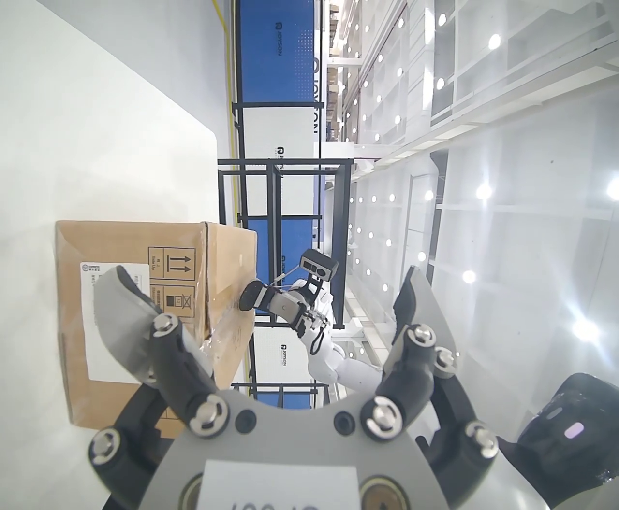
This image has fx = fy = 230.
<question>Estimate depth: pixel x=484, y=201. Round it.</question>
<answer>Roughly 4.20m.</answer>
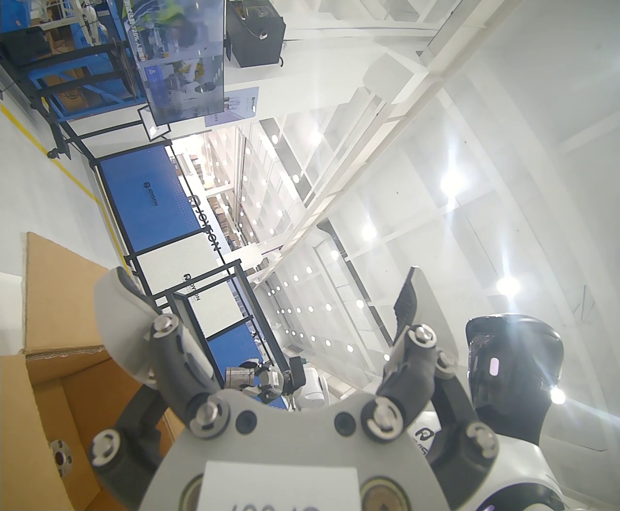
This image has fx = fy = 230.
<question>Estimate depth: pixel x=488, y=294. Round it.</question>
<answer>Roughly 4.20m.</answer>
